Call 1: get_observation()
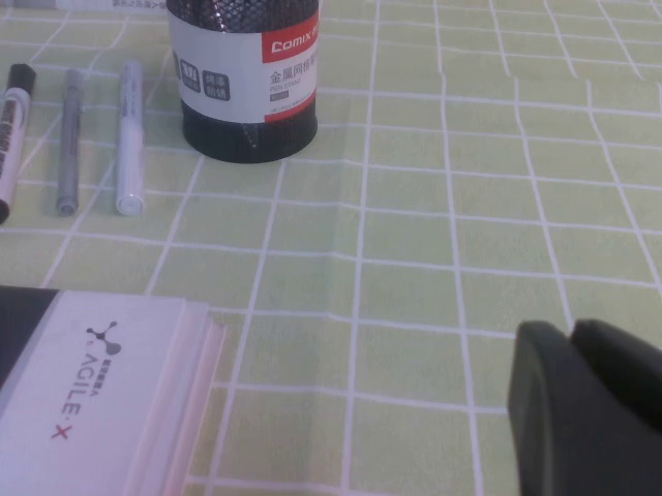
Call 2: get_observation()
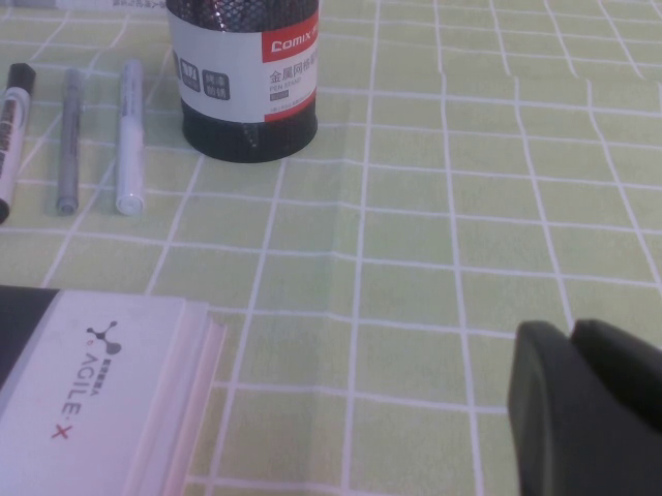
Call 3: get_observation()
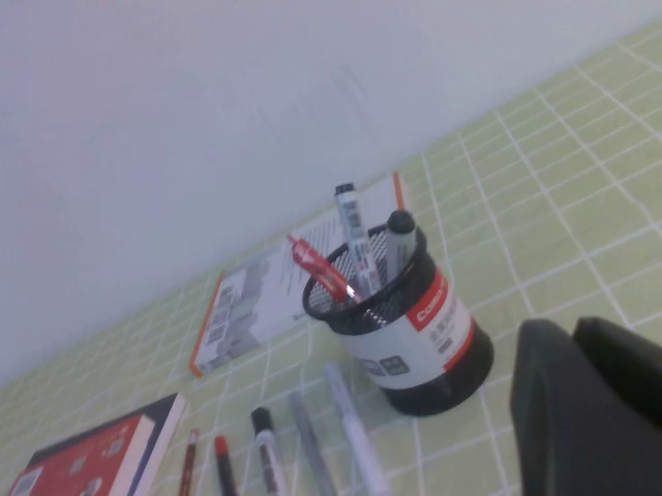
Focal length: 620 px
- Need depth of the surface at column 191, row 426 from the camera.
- ~56.8 centimeters
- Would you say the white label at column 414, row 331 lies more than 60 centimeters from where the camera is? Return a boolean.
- False
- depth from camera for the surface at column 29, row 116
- ~78.9 centimeters
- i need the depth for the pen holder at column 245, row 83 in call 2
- ~32.6 centimeters
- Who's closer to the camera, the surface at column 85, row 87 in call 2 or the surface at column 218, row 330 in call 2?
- The surface at column 218, row 330 in call 2
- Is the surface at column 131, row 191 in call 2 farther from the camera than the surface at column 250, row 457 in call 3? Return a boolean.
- False
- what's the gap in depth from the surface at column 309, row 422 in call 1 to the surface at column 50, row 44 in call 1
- ~21.7 centimeters
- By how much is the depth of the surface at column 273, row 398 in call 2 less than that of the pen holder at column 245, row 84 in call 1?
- 7.9 centimeters
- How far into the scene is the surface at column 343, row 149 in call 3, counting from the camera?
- ~78.3 centimeters
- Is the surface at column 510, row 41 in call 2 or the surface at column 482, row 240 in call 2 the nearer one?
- The surface at column 482, row 240 in call 2
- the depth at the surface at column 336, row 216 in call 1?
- ~32.8 centimeters
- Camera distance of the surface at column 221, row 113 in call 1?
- ~33.9 centimeters
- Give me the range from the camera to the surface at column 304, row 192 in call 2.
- ~34.2 centimeters
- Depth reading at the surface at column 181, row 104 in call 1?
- ~36.5 centimeters
